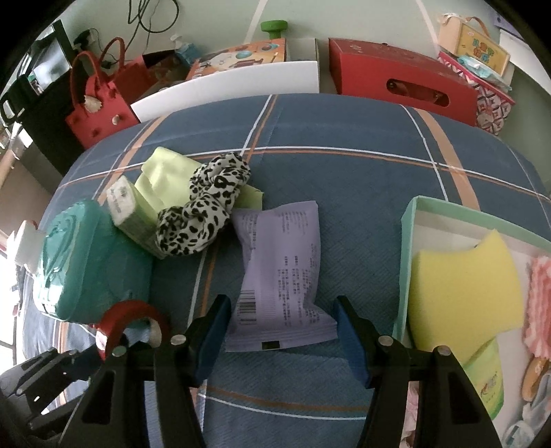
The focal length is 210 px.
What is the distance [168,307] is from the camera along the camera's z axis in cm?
13.9

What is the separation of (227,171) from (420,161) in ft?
0.608

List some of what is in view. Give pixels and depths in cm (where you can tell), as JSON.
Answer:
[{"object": "leopard-print scrunchie", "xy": [203, 207], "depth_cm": 12.2}, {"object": "pink cloth", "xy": [541, 300]}, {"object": "yellow sponge", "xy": [461, 289]}, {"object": "lavender packet", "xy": [279, 276], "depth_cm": 10.8}, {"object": "tissue pack", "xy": [131, 214], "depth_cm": 11.0}, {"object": "mint tray", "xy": [410, 241], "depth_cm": 10.4}]

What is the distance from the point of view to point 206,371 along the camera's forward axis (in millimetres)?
70

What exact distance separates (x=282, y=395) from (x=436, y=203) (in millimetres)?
157

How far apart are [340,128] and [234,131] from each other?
12.2cm

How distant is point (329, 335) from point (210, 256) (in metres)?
0.100

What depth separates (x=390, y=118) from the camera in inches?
8.16

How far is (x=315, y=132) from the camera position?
202mm

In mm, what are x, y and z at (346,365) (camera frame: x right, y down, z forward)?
(41, 74, 108)

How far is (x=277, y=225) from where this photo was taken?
4.85 inches

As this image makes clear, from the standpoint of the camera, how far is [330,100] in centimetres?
23.8

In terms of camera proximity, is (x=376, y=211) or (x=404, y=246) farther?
(x=376, y=211)

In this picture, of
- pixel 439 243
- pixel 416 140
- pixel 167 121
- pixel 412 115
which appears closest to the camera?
pixel 439 243

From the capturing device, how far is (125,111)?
32.8 centimetres

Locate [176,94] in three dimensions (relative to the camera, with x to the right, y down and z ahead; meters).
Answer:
(-0.199, -0.290, 0.301)

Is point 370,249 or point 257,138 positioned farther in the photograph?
point 257,138

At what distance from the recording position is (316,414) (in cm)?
9.6
